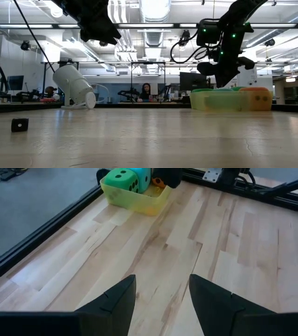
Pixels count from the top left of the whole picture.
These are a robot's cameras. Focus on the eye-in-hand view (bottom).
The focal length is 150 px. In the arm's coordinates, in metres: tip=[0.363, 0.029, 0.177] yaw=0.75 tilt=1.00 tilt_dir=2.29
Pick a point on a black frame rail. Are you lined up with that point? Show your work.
Black frame rail: at (56, 219)
Spot straight below the gripper: (152, 331)
Offset right in the picture: about -0.253 m
Offset up in the picture: about 0.263 m
Picture right, in the arm's axes = (cos(yaw), sin(yaw)) = (cos(0.75), sin(0.75)) = (0.732, 0.682)
Picture up, in the arm's axes = (-sin(yaw), cos(yaw)) = (-0.682, 0.732)
Move = offset right * picture right + offset up * picture up = -0.253 * (0.732, 0.682) + 0.263 * (-0.682, 0.732) = (-0.365, 0.020) m
Target = tip + move = (0.363, 0.029) + (-0.365, 0.020) = (-0.002, 0.049) m
Distance to move = sqrt((-0.365)^2 + 0.020^2) = 0.366 m
Lined up (within 0.02 m)? 0.366 >= 0.02, so no
